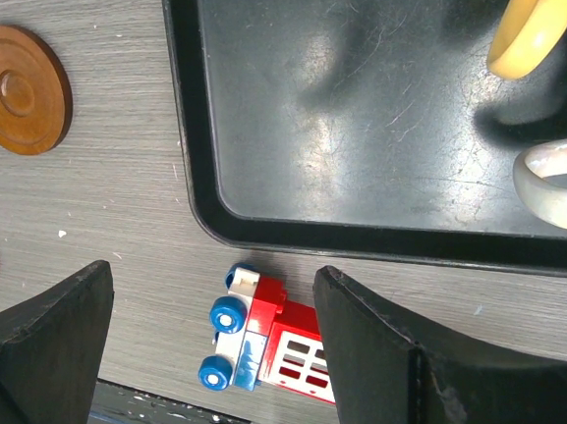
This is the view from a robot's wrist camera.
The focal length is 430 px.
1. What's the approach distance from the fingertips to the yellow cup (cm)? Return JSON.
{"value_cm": 7.4}
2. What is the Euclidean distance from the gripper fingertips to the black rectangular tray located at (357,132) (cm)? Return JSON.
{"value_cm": 18.4}
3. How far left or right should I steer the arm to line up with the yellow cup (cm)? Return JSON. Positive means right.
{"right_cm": 12.4}
